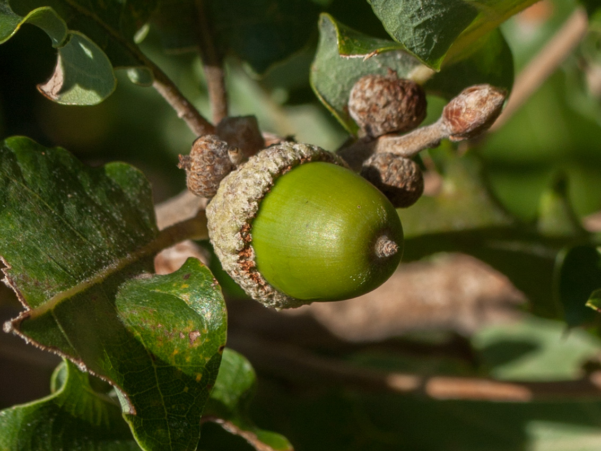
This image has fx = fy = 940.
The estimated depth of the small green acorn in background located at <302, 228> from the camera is 3.6 inches.
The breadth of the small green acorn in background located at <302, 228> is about 0.6 inches.
